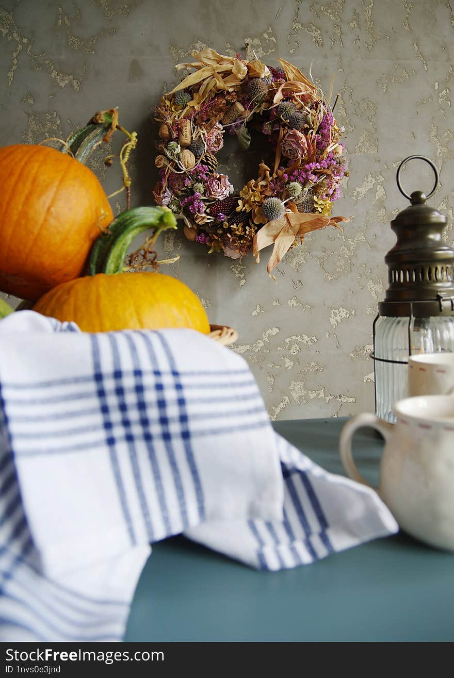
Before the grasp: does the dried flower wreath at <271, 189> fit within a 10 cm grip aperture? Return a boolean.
False
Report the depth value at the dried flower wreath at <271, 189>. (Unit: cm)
89.5 cm
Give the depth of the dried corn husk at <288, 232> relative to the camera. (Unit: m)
0.895 m
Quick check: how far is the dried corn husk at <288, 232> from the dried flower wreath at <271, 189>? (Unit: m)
0.063 m
